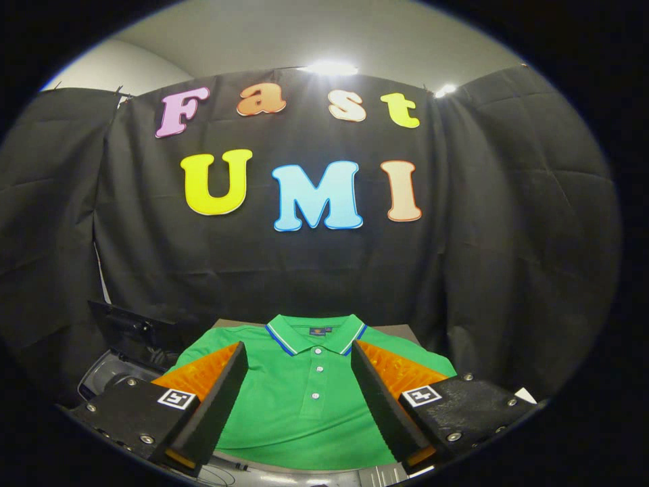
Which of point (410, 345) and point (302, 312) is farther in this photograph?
point (302, 312)

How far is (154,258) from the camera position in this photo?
0.765 metres

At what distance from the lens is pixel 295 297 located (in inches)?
35.45

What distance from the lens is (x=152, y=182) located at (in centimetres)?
74.0

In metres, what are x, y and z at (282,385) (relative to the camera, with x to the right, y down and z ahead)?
(-0.045, 0.192, 0.208)

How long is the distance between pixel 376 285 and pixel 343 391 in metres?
0.732

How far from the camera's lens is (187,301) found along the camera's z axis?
81.5 centimetres

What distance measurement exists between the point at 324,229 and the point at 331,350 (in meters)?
0.644

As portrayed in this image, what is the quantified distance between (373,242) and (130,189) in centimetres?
113.0

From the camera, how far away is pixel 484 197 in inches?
26.15

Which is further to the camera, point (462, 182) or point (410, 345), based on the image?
point (462, 182)

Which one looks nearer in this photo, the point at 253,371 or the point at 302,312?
the point at 253,371

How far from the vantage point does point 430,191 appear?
2.808 ft

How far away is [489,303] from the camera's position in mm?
633

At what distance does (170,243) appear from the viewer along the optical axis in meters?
0.792

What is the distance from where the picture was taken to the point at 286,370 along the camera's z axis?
23.6 cm

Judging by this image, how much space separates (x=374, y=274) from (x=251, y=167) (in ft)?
2.386

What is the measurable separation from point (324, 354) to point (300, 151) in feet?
2.769

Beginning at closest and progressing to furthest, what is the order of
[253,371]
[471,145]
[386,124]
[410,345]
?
[253,371]
[410,345]
[471,145]
[386,124]

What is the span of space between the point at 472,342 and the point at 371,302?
0.509m

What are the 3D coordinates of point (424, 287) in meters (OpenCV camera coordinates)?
(0.454, 0.217, 0.906)

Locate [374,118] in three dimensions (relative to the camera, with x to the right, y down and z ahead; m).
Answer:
(0.243, -0.653, 0.838)

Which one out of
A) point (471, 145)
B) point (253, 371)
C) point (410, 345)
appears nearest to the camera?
point (253, 371)
